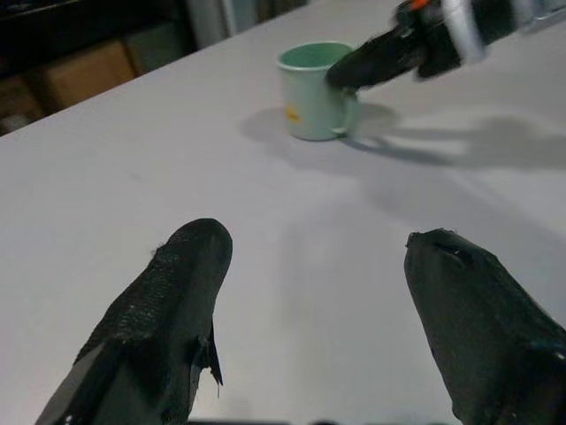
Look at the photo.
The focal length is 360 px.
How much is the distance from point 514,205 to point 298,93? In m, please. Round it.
0.20 meters

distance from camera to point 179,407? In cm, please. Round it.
7 centimeters

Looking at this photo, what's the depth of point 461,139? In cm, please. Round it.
33 centimeters

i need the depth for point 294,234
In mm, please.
265 millimeters

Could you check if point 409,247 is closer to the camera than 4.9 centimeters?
no

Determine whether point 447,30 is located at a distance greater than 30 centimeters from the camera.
no

